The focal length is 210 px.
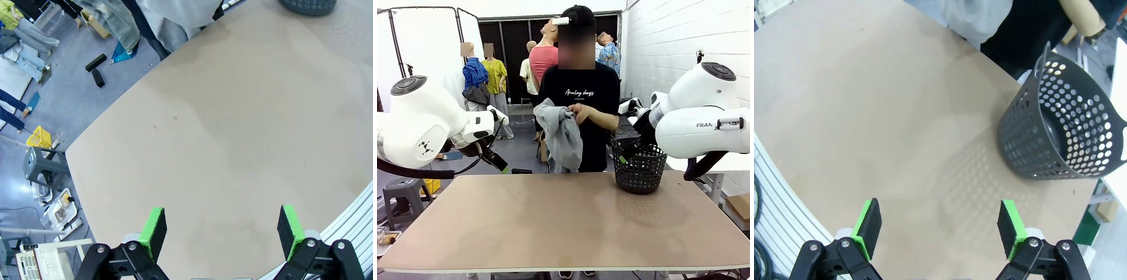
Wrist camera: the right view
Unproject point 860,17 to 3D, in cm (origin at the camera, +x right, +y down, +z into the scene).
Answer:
(-24.5, -38.9, 52.7)

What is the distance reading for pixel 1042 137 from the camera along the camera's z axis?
1.008ft

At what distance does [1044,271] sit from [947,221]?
0.353 meters

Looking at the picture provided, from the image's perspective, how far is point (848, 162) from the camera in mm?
413

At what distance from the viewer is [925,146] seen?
0.456 metres

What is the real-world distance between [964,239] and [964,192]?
10.4 centimetres

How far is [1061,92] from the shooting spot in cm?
44.0

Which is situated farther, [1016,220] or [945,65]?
[945,65]

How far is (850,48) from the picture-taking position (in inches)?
19.28

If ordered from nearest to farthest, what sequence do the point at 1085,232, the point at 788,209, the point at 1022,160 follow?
the point at 1022,160
the point at 788,209
the point at 1085,232

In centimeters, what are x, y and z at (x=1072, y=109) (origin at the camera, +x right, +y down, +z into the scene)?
(32.9, -9.2, 45.4)

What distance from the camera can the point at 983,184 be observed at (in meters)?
0.457

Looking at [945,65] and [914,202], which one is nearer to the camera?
[914,202]

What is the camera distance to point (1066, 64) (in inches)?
14.57

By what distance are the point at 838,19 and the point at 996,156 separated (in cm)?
60.7

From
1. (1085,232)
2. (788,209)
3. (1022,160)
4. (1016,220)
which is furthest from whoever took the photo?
(1085,232)

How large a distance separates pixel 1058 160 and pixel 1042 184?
0.705 feet

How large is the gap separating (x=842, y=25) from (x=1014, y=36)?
505mm

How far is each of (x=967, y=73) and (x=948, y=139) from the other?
0.194 m

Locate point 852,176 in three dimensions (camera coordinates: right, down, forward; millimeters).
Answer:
(-182, 63, 407)

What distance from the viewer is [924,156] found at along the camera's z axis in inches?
17.67

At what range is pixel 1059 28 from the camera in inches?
17.17

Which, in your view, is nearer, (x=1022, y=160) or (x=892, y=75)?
(x=1022, y=160)
